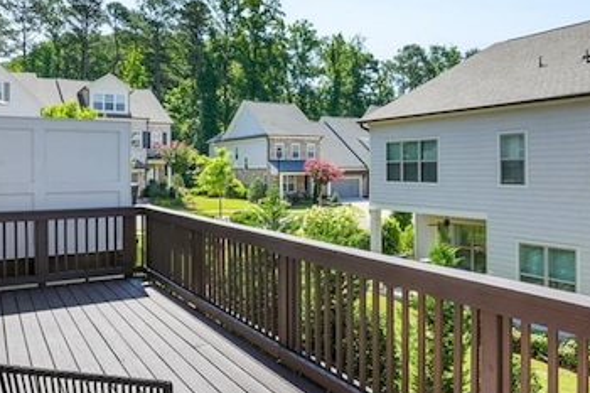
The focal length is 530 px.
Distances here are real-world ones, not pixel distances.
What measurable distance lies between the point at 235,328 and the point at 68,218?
3.15 m

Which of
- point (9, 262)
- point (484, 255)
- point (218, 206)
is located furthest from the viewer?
point (218, 206)

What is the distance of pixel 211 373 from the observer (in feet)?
12.0

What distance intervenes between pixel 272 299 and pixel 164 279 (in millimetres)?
2518

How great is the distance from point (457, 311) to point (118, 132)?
19.2 feet

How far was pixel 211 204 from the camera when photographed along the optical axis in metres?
27.0

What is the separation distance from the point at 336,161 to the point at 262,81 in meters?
10.5

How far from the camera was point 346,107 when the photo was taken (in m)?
41.9

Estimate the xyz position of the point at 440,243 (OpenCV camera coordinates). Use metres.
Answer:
(3.47, 1.10, 12.53)

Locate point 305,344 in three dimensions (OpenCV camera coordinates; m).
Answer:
(0.08, 0.95, 3.53)

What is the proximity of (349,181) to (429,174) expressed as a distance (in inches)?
769

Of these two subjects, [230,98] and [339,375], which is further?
[230,98]

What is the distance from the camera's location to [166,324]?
189 inches

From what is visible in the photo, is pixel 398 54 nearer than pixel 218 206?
No

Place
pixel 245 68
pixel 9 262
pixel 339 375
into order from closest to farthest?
pixel 339 375 → pixel 9 262 → pixel 245 68

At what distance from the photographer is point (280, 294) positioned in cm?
372

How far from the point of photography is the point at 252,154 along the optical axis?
31263mm

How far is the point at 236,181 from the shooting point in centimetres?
2991

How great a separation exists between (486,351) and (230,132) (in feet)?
104

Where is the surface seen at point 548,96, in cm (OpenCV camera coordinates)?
(493, -193, 992)

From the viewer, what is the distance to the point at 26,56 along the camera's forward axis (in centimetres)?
4034

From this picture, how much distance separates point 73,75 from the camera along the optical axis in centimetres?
4058

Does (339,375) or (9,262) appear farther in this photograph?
(9,262)
